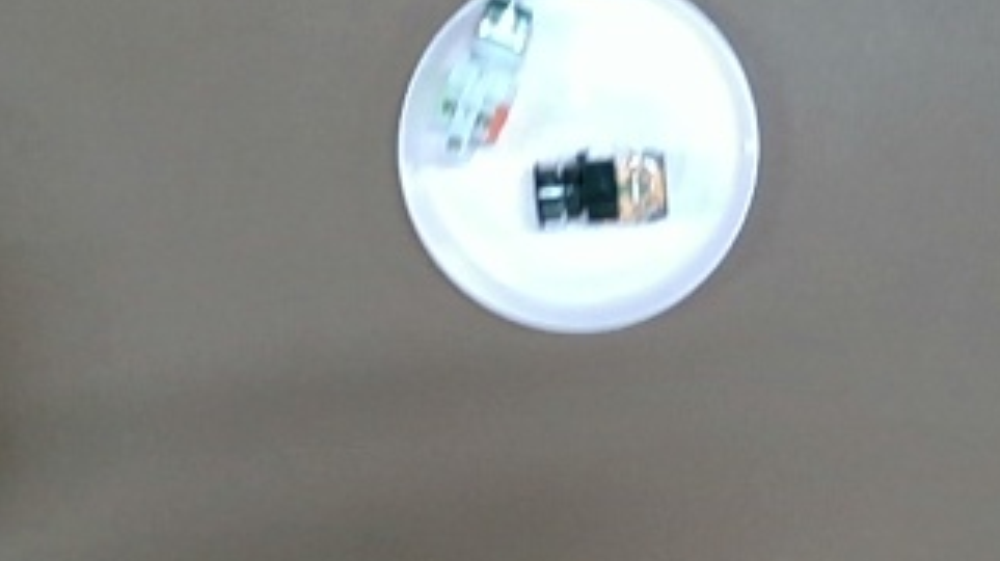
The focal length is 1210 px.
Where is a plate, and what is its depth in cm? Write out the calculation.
Position in the image: (627, 70)
Endpoints: (400, 148), (758, 148)
Size in pixels = 758 - 400 = 358 px
True size ≈ 18.3 cm
Depth = focal length × true size / size in pixels = 1210 × 18.3 / 358 = 61.9 cm
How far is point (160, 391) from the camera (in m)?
0.660
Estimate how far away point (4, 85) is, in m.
0.638
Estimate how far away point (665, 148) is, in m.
0.626
